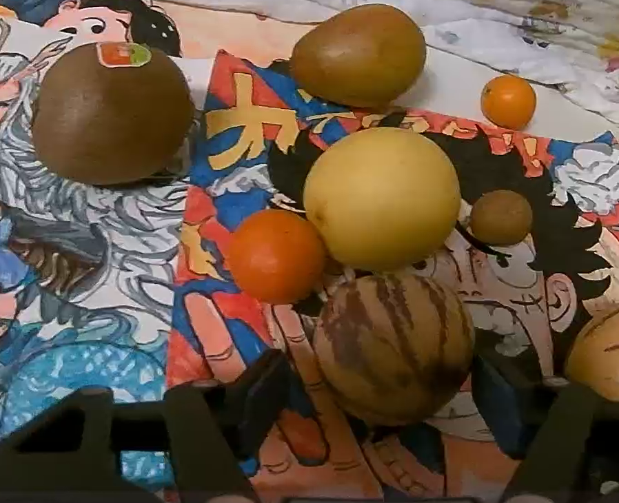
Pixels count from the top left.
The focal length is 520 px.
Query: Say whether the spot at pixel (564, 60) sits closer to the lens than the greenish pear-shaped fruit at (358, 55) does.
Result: No
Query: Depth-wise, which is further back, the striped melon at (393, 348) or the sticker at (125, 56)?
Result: The sticker
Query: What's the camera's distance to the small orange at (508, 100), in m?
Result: 0.281 meters
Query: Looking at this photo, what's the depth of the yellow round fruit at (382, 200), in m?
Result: 0.171 meters
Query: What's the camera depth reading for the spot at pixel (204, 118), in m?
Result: 0.220 meters
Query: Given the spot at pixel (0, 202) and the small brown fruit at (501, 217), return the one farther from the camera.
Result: The small brown fruit at (501, 217)
